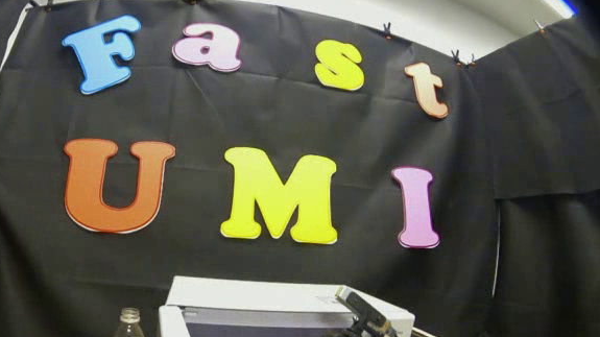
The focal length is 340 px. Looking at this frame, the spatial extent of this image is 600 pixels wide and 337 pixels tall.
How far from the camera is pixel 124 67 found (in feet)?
2.920

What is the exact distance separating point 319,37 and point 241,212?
2.591 ft

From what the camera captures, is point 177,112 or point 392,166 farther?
point 392,166

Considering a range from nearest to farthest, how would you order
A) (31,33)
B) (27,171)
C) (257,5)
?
(27,171)
(31,33)
(257,5)

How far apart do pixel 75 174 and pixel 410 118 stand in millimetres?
1079

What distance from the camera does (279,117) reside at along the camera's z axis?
3.315 feet

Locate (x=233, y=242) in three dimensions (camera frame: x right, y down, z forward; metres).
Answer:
(-0.172, 0.219, 0.835)

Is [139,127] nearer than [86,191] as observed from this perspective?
No

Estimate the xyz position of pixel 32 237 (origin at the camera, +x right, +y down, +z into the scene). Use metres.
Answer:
(-0.649, 0.163, 0.611)

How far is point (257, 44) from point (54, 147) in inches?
28.96

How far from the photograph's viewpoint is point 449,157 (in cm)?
112.1

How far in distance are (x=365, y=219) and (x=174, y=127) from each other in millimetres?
618

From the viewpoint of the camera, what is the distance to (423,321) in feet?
3.091

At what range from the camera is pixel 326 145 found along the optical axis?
1.031 m

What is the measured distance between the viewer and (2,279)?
54.4 centimetres

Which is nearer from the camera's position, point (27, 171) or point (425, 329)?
point (27, 171)

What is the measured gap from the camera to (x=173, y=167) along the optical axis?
84.6 cm

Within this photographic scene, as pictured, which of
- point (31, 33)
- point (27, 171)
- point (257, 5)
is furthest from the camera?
point (257, 5)

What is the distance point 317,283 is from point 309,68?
30.27 inches

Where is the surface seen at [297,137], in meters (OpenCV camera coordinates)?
(-0.002, -0.106, 1.008)

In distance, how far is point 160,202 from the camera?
0.797 m

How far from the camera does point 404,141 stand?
3.651 feet

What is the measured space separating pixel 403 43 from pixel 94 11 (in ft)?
3.816
